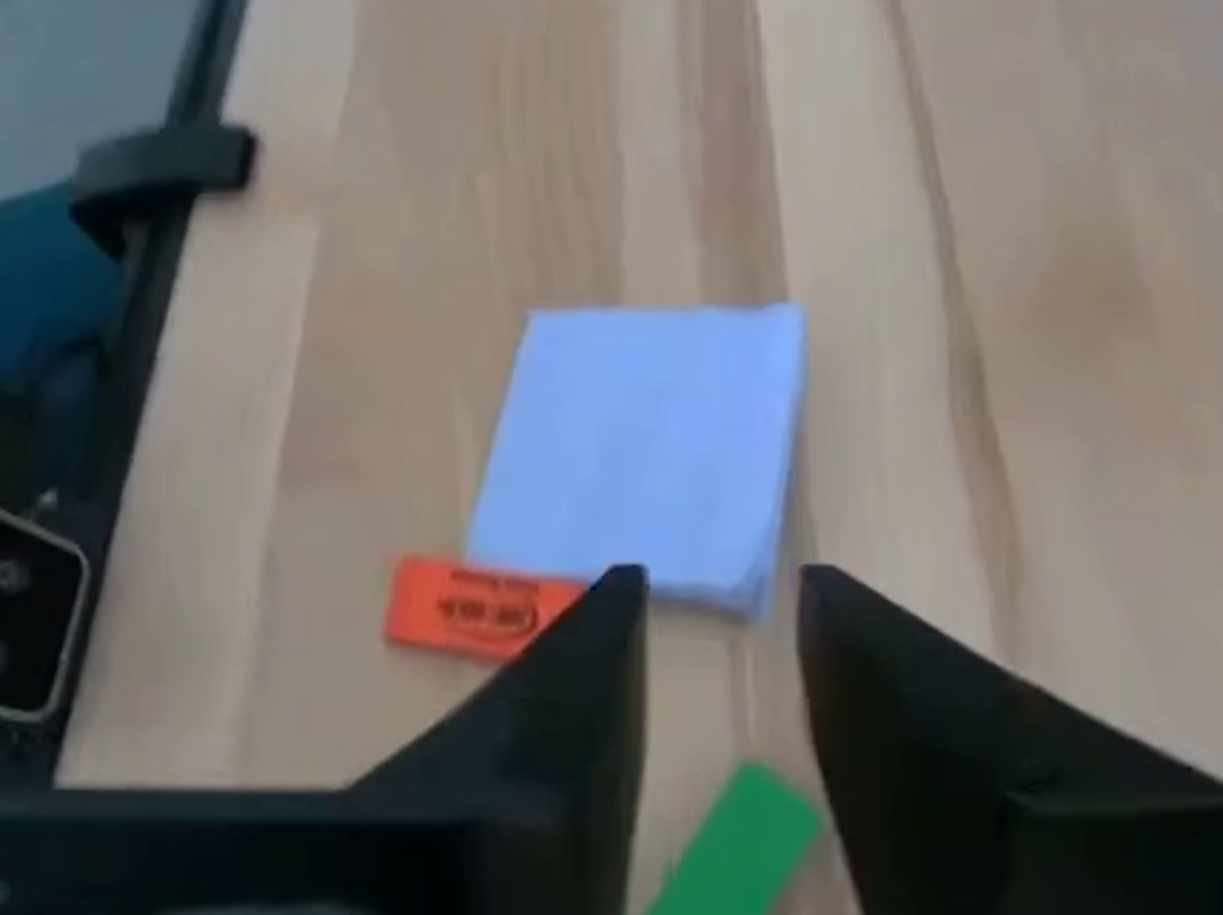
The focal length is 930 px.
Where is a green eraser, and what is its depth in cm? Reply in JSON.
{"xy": [756, 833], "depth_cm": 19.1}
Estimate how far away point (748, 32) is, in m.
0.299
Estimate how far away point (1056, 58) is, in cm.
28.1
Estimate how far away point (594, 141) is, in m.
0.286
